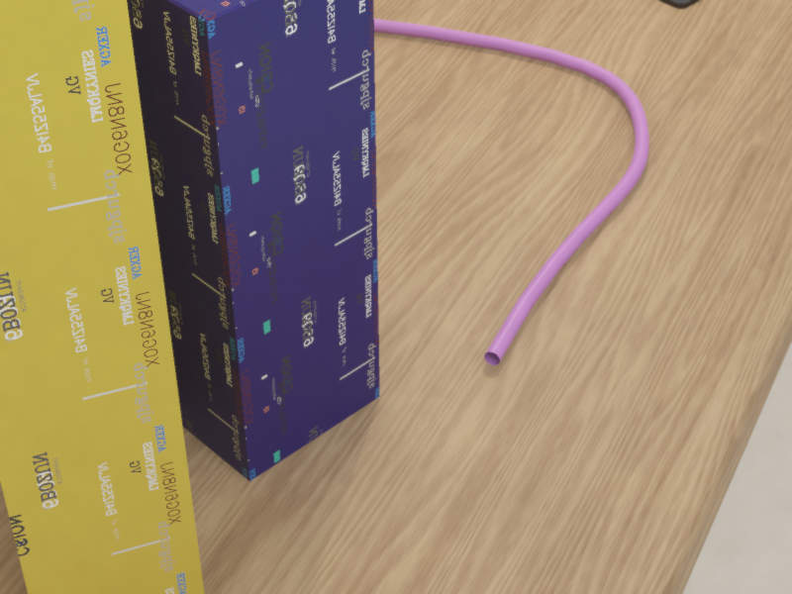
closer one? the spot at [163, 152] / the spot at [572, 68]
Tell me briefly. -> That would be the spot at [163, 152].
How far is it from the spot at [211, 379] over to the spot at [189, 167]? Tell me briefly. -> They're about 94 millimeters apart.
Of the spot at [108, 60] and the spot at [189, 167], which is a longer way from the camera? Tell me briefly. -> The spot at [189, 167] is further.
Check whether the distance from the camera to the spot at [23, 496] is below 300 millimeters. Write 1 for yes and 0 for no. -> 0
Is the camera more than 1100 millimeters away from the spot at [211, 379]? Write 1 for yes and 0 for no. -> 0
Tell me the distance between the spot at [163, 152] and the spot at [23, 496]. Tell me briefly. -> Estimated: 124 millimeters.
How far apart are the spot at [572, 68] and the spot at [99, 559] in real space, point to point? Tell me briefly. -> Estimated: 422 millimeters.
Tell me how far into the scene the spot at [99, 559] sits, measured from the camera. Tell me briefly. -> The camera is 474 millimeters from the spot at [99, 559].
